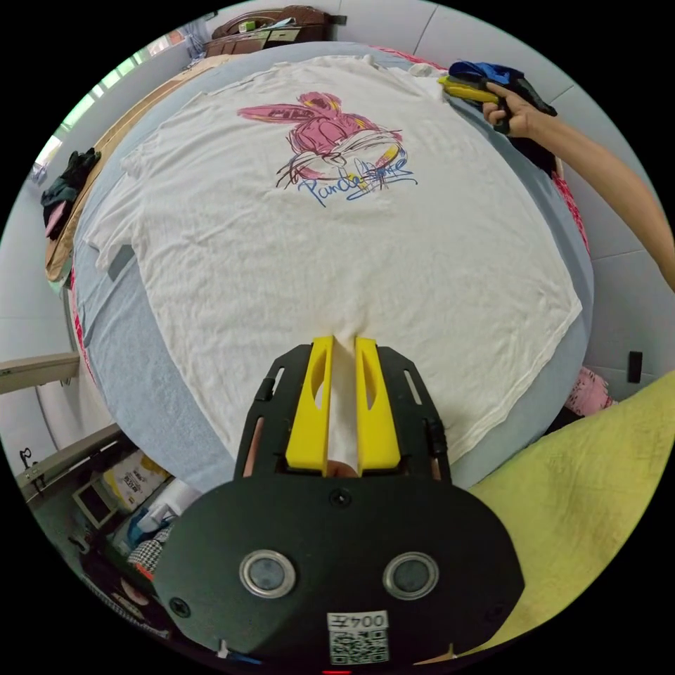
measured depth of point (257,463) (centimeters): 5.8
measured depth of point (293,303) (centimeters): 17.3
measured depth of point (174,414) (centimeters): 16.7
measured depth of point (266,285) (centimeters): 17.0
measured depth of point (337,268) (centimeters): 17.5
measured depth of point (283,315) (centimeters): 17.3
